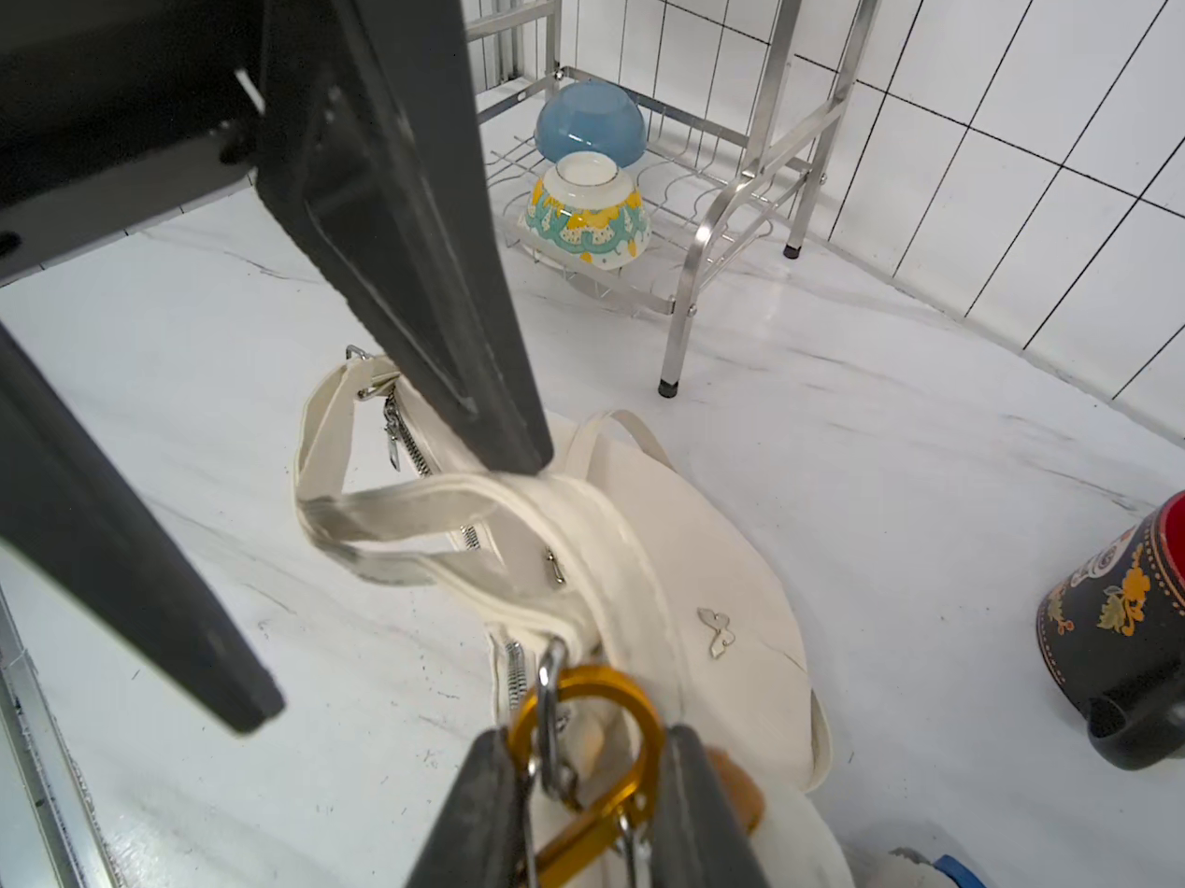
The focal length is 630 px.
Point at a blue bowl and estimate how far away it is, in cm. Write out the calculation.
Location: (587, 118)
Opposite edges: (538, 119), (645, 127)
Apparent span = sqrt((645 - 538)^2 + (127 - 119)^2) = 107 px
Real span: about 10.5 cm
Distance from the camera = focal length * real span / apparent span = 630 * 10.5 / 107 = 61.8 cm
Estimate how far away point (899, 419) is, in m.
0.504
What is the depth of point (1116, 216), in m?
0.487
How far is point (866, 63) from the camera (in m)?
0.568
